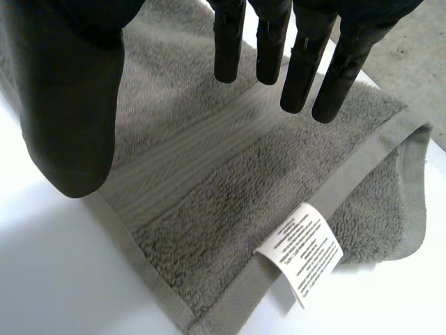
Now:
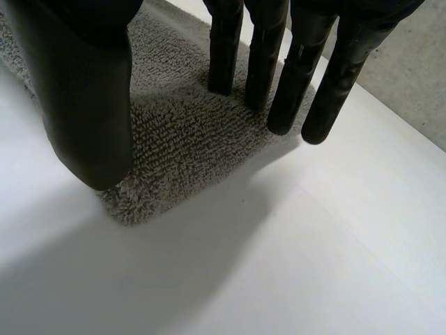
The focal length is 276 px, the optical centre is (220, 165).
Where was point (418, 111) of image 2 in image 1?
[437, 120]
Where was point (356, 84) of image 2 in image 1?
[375, 85]
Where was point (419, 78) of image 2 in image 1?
[443, 85]
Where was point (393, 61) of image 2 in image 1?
[418, 65]
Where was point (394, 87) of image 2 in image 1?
[415, 92]
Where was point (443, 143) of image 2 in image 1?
out of view
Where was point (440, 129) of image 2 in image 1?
out of view
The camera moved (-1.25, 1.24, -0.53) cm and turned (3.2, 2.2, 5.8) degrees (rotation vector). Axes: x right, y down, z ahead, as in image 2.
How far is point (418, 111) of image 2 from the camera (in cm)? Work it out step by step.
Match in image 1: (437, 120)
Lens distortion: small
Corrected for the turn = (437, 120) rotated by (-3.2, -2.2, -5.8) degrees = (414, 116)
Parallax in y = 116 - 111 = 5 px, too small to triangulate
Estimated depth ≈ 60.8 cm
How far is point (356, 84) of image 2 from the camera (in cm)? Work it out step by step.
Match in image 1: (375, 85)
Lens distortion: small
Corrected for the turn = (375, 85) rotated by (-3.2, -2.2, -5.8) degrees = (351, 89)
Parallax in x = 351 - 356 = -5 px, too small to triangulate
Estimated depth ≈ 65.5 cm
